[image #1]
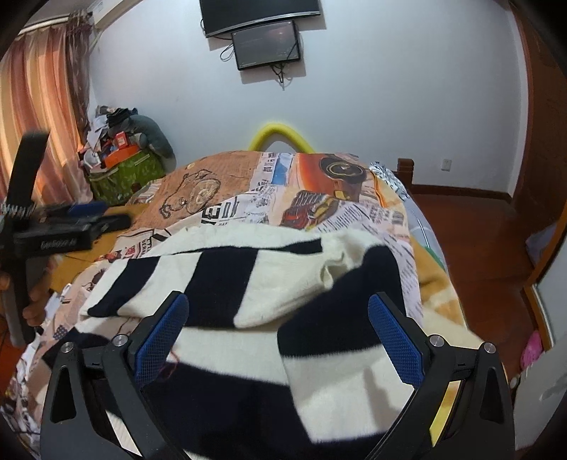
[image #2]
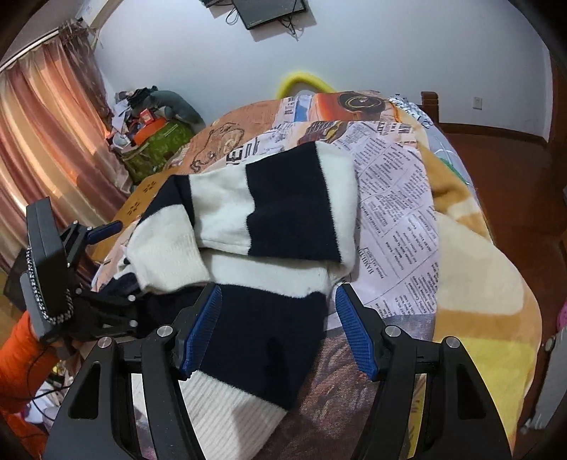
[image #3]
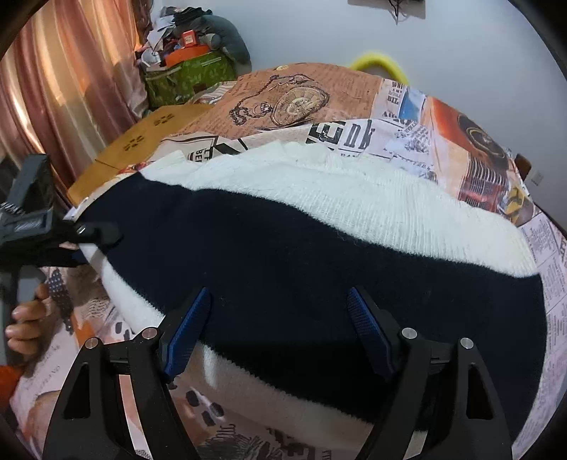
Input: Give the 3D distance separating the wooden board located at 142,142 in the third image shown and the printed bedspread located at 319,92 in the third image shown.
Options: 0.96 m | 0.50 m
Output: 0.50 m
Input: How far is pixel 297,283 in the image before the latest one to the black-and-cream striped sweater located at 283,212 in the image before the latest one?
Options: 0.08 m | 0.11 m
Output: 0.08 m
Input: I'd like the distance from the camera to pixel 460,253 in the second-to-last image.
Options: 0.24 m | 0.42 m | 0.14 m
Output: 0.14 m
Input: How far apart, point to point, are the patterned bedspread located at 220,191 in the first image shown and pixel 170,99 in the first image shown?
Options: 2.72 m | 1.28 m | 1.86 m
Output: 1.28 m
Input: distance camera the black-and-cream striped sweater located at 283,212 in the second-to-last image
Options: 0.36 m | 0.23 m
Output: 0.23 m
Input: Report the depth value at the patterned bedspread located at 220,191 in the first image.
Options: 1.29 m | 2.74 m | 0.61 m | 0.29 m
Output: 0.61 m
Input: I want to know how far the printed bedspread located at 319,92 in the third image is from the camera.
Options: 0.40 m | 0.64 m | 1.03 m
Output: 0.40 m
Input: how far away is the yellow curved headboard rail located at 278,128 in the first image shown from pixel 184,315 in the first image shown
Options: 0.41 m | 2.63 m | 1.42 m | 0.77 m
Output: 1.42 m
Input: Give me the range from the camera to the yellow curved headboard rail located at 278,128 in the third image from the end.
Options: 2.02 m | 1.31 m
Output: 1.31 m
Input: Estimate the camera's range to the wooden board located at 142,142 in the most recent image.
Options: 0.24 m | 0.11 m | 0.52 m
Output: 0.52 m
